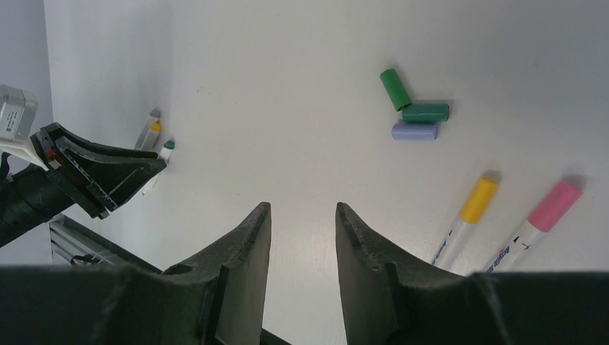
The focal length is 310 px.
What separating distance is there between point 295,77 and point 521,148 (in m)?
0.186

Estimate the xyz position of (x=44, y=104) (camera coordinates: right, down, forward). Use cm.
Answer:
(-57.1, -14.8, 66.6)

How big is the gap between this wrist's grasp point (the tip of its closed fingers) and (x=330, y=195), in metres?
0.128

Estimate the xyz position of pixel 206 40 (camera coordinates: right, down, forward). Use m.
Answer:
(-0.114, -0.149, 0.348)

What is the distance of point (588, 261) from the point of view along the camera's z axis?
177mm

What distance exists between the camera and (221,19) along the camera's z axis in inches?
13.01

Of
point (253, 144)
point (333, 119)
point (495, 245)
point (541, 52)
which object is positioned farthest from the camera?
point (253, 144)

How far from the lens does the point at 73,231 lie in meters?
0.652

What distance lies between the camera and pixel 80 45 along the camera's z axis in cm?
53.7

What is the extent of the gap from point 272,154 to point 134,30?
303 mm

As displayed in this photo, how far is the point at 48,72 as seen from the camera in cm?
65.8

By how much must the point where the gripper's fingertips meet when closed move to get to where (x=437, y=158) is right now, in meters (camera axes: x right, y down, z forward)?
(0.094, -0.027, 0.070)

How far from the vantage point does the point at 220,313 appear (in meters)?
0.058

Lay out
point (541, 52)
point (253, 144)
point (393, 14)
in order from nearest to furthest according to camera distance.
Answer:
point (541, 52)
point (393, 14)
point (253, 144)

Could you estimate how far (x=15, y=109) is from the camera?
278 mm

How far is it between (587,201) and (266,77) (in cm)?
26.2

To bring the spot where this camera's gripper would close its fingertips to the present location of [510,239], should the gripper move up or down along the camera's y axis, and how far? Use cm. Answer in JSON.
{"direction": "down", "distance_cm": 2.6}

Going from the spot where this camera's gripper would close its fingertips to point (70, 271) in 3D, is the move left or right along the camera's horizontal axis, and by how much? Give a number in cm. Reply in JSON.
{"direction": "left", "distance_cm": 2.5}

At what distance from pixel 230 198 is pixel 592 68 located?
1.039 feet

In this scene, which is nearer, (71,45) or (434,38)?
(434,38)

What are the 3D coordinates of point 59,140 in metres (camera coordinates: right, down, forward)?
(-0.257, -0.033, 0.317)

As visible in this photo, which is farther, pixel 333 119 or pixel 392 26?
pixel 333 119

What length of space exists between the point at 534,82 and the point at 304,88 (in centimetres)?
16.9

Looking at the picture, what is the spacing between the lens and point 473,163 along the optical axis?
206mm

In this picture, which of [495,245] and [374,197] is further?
[374,197]

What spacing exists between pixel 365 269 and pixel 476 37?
190mm

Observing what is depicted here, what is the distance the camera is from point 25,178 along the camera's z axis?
1.042 feet
